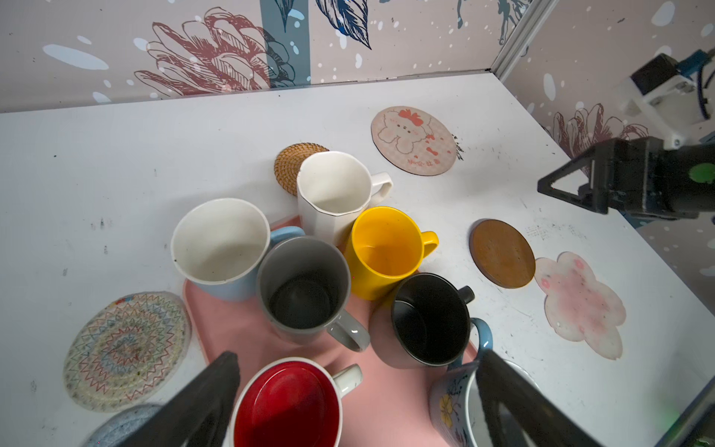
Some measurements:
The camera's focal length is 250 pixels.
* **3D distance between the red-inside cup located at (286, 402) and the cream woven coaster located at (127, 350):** 17.2 cm
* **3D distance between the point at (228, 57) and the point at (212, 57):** 2.6 cm
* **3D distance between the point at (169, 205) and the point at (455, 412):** 40.5 cm
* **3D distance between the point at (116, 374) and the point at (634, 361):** 66.2 cm
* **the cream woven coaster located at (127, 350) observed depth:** 26.1 cm
